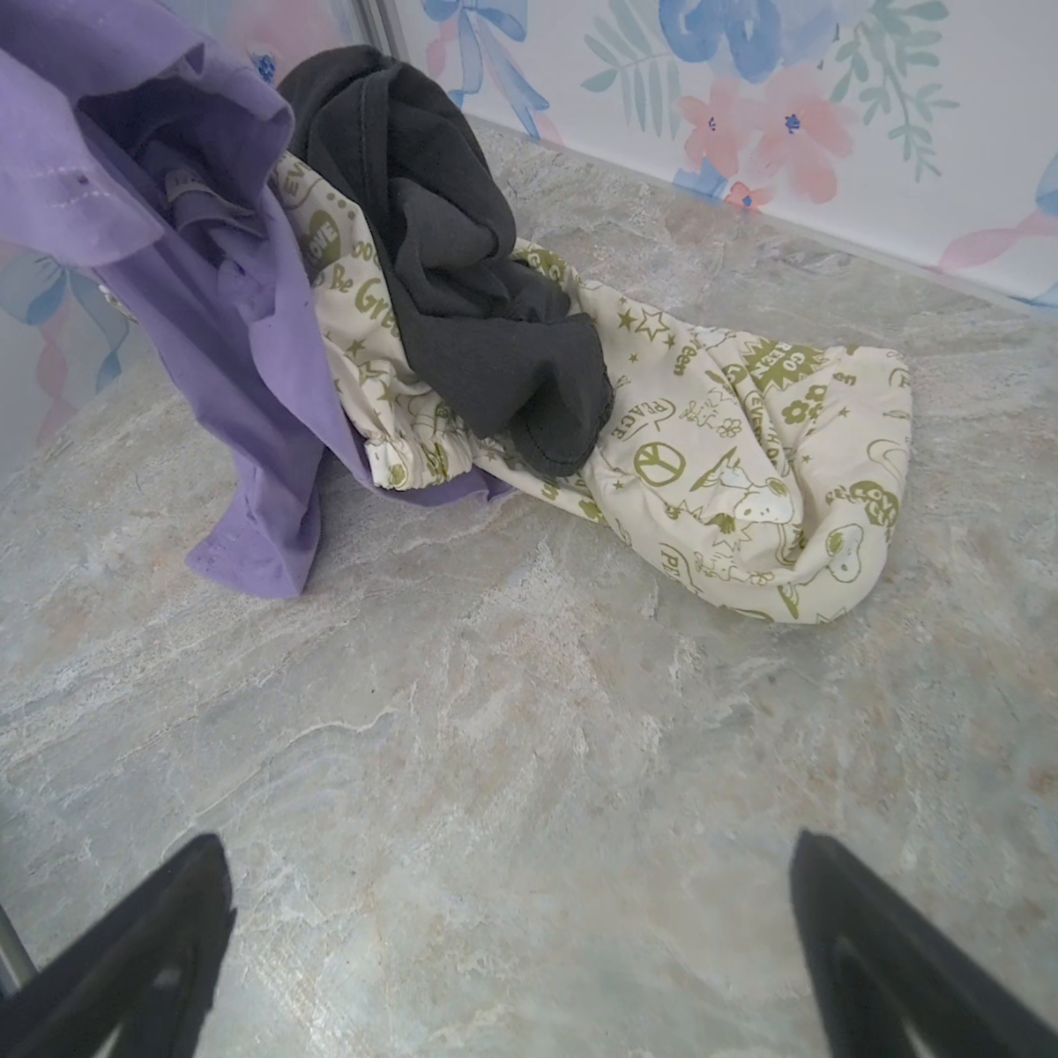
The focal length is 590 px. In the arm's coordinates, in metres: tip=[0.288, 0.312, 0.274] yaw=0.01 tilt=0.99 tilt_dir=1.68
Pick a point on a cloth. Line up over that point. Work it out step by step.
Cloth: at (501, 350)
Going straight down, the gripper lands at: (581, 879)
Gap right in the image ≈ -0.023 m
Gap up in the image ≈ 0.231 m
Image right, in the arm's axes = (cos(yaw), sin(yaw)) = (cos(0.01), sin(0.01)) = (1.000, 0.010)
Image up, in the arm's axes = (-sin(yaw), cos(yaw)) = (-0.010, 1.000)
Move = gap right * image right + gap up * image up = -0.023 * (1.000, 0.010) + 0.231 * (-0.010, 1.000) = (-0.025, 0.231) m
Target = tip + move = (0.288, 0.312) + (-0.025, 0.231) = (0.263, 0.543) m
Distance to move = sqrt((-0.025)^2 + 0.231^2) = 0.232 m
Already lined up (within 0.02 m)? 0.232 >= 0.02, so no
